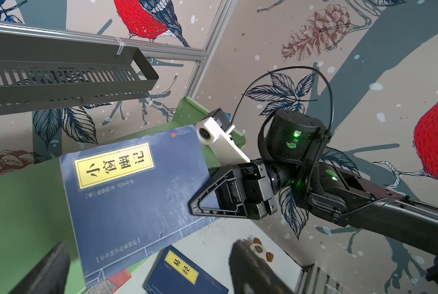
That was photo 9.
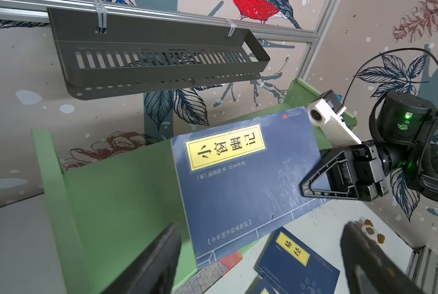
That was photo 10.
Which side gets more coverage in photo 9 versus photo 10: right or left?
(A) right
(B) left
(A) right
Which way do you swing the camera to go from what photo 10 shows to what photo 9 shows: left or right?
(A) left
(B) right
(B) right
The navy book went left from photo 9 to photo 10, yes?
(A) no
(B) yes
(A) no
